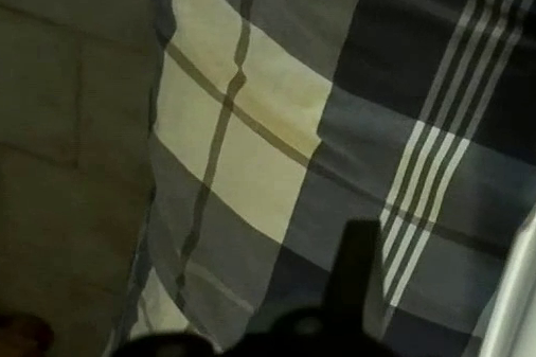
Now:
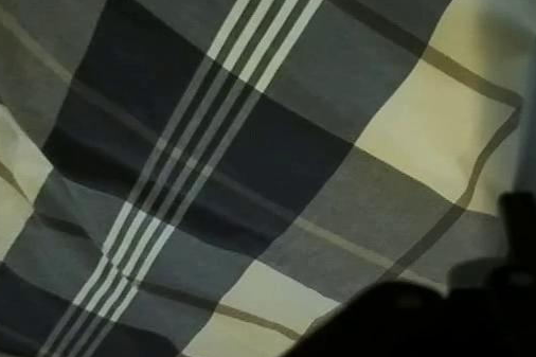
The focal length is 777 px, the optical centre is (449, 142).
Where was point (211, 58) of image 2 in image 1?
hidden
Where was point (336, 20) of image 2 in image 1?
[442, 246]
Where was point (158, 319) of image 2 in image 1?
out of view
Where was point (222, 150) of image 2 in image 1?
hidden
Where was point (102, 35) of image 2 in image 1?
[277, 280]
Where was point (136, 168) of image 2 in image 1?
out of view
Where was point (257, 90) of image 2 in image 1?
[394, 304]
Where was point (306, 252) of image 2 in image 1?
out of view
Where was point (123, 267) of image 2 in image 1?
out of view
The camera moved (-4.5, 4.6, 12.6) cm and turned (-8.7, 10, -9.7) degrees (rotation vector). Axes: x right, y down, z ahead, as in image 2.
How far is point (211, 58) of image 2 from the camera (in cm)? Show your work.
Match in image 1: hidden, so can't triangulate
Estimated depth ≈ 43.3 cm
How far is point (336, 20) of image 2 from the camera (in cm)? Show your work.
Match in image 1: (442, 246)
Lens distortion: small
With the camera's turn undone = (442, 246) rotated by (8.7, -10, 9.7) degrees = (298, 114)
Shift in y = 114 - 20 = 94 px
Pixels from centre = 114 - 142 = -28 px
Depth = (focal length * move down - pixels from centre * move ahead) / shift = (777 * 4.6 - (-28) * 12.6) / 94 = (3574.2 - (-352.8)) / 94 = 3927 / 94 = 41.8 cm
